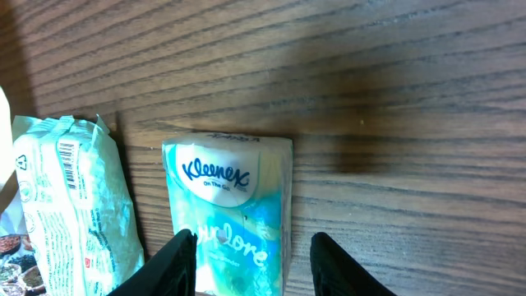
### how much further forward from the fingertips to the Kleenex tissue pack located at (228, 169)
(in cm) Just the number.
0.9

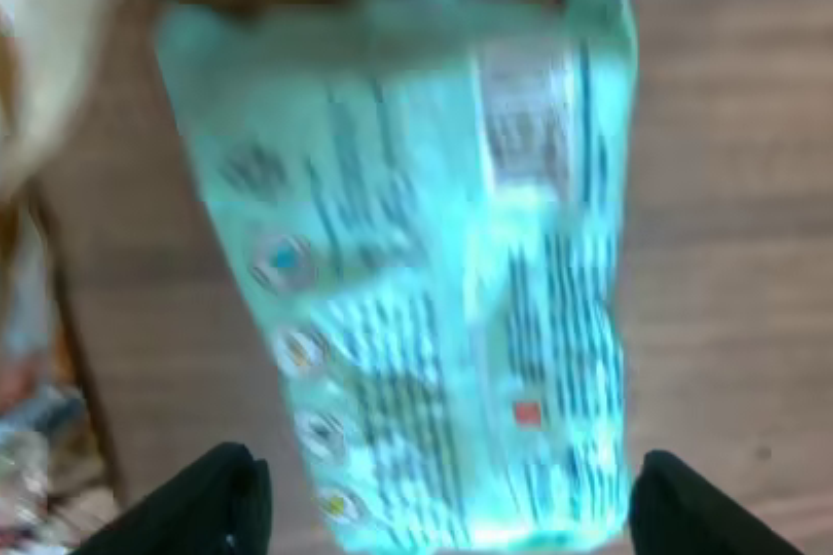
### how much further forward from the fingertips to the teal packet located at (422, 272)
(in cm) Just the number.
2.9

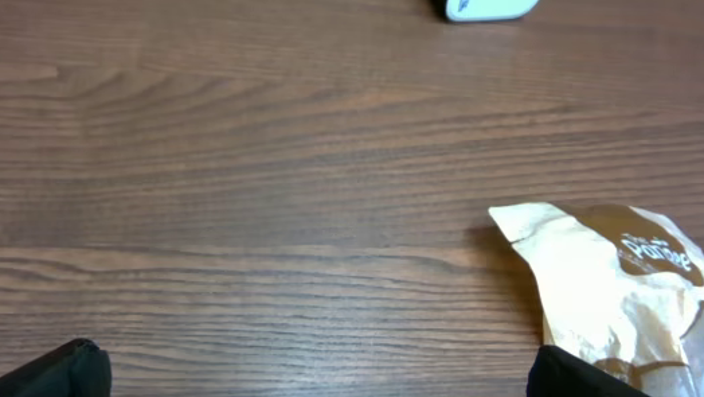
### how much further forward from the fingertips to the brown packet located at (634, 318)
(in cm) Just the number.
9.8

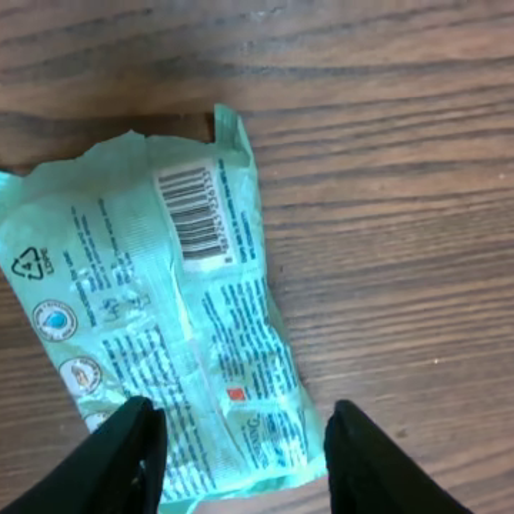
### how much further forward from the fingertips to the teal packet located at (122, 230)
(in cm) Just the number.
4.1

